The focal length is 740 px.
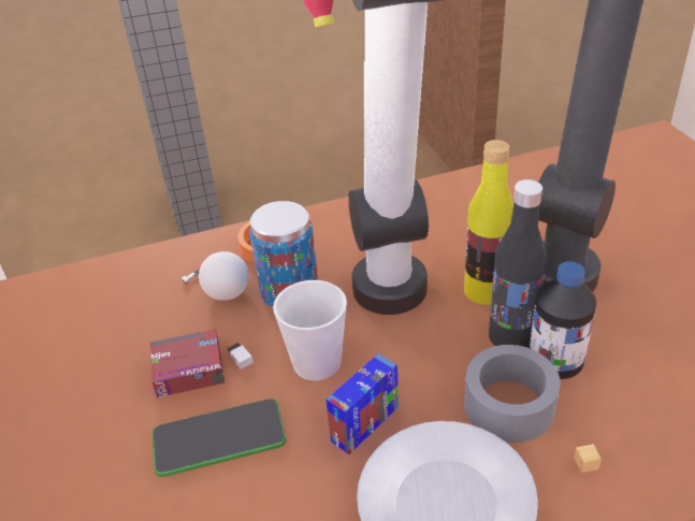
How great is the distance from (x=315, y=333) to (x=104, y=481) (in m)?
0.277

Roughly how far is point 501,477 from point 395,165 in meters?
0.362

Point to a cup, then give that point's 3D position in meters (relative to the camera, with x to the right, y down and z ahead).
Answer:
(313, 310), at (-0.043, 0.063, 0.931)

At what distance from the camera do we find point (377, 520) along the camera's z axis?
74.8 cm

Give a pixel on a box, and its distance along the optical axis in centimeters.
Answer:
[362,403], 80.3 centimeters

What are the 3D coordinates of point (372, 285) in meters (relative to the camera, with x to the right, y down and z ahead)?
(0.033, 0.033, 0.996)

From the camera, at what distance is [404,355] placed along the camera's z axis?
0.941 meters

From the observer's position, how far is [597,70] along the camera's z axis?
833 mm

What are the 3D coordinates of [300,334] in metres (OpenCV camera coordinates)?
(-0.054, 0.085, 0.853)

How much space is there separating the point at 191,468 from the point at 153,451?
0.169 feet

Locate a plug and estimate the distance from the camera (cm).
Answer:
(240, 356), 94.1 cm

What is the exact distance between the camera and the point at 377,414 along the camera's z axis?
841 millimetres

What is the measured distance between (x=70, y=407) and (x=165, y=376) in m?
0.121

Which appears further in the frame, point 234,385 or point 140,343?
point 140,343

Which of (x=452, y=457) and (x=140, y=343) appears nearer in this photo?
(x=452, y=457)

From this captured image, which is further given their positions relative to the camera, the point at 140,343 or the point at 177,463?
the point at 140,343

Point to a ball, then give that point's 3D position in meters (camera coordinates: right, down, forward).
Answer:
(223, 276), at (-0.164, 0.021, 0.998)

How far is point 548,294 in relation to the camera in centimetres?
84.3

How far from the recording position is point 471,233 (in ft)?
3.108

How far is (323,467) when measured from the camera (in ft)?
2.685

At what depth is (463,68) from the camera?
91.66 inches
